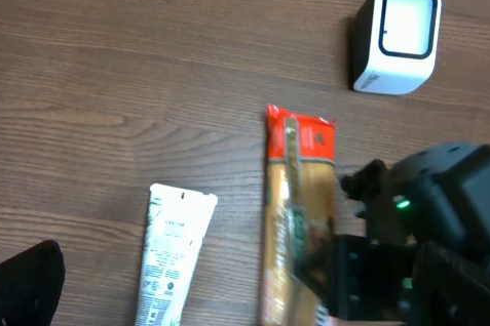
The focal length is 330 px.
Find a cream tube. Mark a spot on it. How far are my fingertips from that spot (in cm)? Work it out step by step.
Where the fingertips would meet: pixel (231, 260), depth ≈ 9.5 cm
Cream tube: pixel (181, 209), depth ≈ 36.9 cm
Forward = object depth − fingertip depth = 36.9 − 9.5 = 27.4 cm
Right of the fingertips ≈ -5.8 cm
Down from the fingertips ≈ 4.1 cm
Total distance = √(forward² + right² + down²) = √(27.4² + (-5.8)² + 4.1²) = 28.3 cm
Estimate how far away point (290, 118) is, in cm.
41.1
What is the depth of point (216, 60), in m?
0.44
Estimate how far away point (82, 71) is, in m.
0.41
